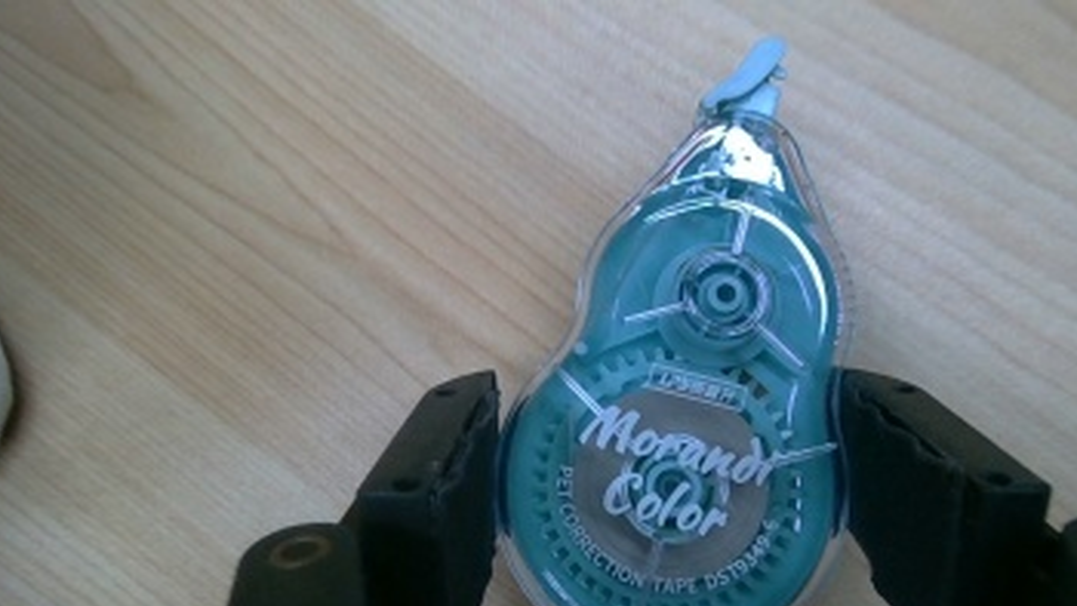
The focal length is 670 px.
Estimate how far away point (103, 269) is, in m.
0.122
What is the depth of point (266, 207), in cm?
12.2
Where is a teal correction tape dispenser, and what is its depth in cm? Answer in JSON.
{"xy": [675, 499], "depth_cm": 8.3}
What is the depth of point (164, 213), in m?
0.122
